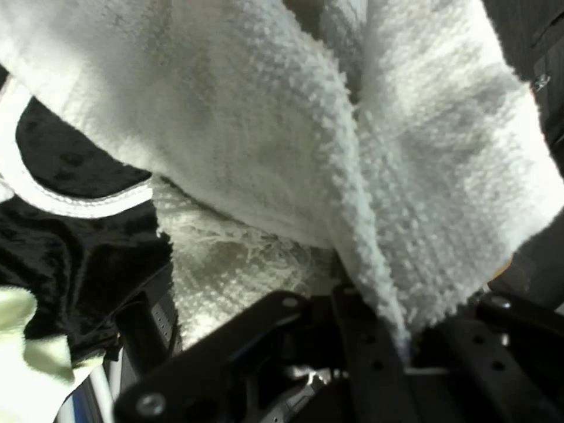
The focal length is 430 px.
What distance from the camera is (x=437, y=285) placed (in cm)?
11.7

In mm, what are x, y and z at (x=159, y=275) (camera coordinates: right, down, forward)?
(-97, 51, 343)

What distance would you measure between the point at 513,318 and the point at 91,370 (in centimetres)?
38.1

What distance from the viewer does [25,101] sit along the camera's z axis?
0.758ft

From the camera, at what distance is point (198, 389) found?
88mm

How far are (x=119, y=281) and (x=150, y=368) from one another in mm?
72

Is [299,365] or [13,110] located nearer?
[299,365]

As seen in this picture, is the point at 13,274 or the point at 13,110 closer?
the point at 13,110

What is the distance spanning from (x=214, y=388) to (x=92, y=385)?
3.712ft

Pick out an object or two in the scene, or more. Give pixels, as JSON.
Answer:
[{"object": "looped white rope", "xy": [80, 207]}]

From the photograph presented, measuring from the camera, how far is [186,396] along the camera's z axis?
86mm

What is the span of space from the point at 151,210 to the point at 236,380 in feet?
0.80

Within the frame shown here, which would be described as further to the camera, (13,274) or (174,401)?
(13,274)

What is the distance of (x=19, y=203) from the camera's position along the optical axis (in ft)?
0.88

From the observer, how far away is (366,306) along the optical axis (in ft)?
0.38

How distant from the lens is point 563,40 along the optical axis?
2319 mm

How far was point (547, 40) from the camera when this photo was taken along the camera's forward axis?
2.22m

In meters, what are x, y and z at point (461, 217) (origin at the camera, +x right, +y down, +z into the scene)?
(0.052, 0.002, 0.124)
